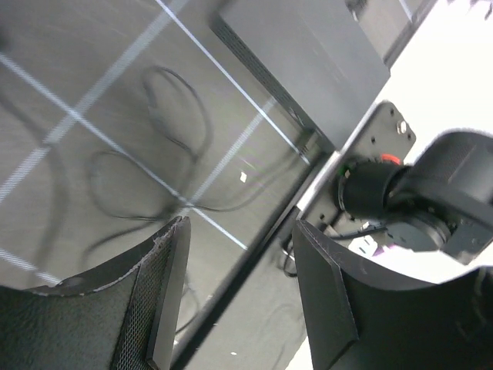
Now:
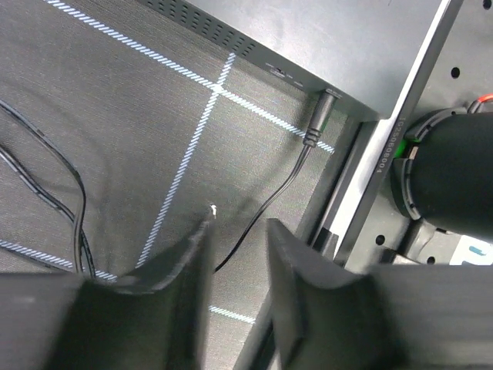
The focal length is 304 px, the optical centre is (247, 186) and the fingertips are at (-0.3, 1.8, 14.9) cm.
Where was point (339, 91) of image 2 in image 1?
[321, 132]
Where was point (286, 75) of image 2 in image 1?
[297, 117]
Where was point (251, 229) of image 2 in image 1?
[258, 192]
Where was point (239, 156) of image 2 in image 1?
[263, 150]
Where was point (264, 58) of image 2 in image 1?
[291, 105]
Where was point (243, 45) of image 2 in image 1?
[283, 95]
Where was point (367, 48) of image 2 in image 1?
[338, 115]
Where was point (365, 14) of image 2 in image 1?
[340, 99]
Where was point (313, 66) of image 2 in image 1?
[313, 117]
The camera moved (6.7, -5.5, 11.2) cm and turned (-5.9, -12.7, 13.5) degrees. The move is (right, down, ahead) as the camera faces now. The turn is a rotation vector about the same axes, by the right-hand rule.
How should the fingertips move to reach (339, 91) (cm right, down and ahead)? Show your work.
Same point in image 1: (321, 132)
Lens distortion: small
With the camera's turn undone = (321, 132) rotated by (5.9, 12.7, -13.5) degrees = (380, 67)
Parallax in x = 380 − 339 = 41 px
Pixels from centre = 380 − 247 = 133 px
Depth = (focal length × move right − pixels from centre × move ahead) / parallax = (304 × 6.7 − 133 × 11.2) / 41 = (2036.8 − 1489.6) / 41 = 547.2 / 41 = 13.3 cm
Right of the camera = (x − centre x) × depth / focal length = (339 − 247) × 13.3 / 304 = 4.0 cm
Down from the camera = (y − centre y) × depth / focal length = (91 − 186) × 13.3 / 304 = -4.2 cm
From the fingertips = (right, down, depth) − fingertips = (4.0, -4.2, 13.3) − (-0.3, 1.8, 14.9) = (4.3, -6.0, -1.6) cm
Would closing now pinch that exact spot? no
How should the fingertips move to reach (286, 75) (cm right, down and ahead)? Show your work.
Same point in image 1: (297, 117)
Lens distortion: small
With the camera's turn undone = (297, 117) rotated by (5.9, 12.7, -13.5) degrees = (349, 59)
Parallax in x = 349 − 286 = 63 px
Pixels from centre = 349 − 247 = 102 px
Depth = (focal length × move right − pixels from centre × move ahead) / parallax = (304 × 6.7 − 102 × 11.2) / 63 = (2036.8 − 1142.4) / 63 = 894.4 / 63 = 14.2 cm
Right of the camera = (x − centre x) × depth / focal length = (286 − 247) × 14.2 / 304 = 1.8 cm
Down from the camera = (y − centre y) × depth / focal length = (75 − 186) × 14.2 / 304 = -5.2 cm
From the fingertips = (right, down, depth) − fingertips = (1.8, -5.2, 14.2) − (-0.3, 1.8, 14.9) = (2.1, -7.0, -0.7) cm
Would closing now pinch that exact spot? no
